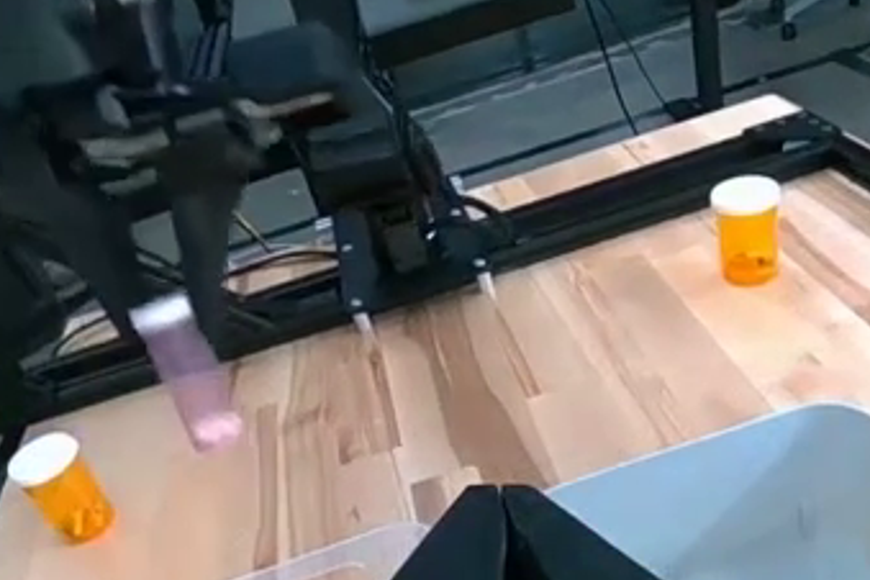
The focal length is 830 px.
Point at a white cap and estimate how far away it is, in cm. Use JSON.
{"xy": [748, 196], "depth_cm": 57.7}
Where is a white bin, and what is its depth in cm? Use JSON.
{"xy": [758, 514], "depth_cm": 39.9}
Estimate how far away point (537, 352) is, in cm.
60.2
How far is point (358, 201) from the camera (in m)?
0.670
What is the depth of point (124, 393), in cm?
71.1
